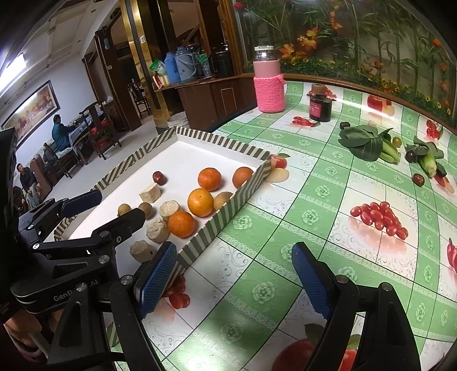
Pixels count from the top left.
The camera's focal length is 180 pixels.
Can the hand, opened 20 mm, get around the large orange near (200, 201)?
no
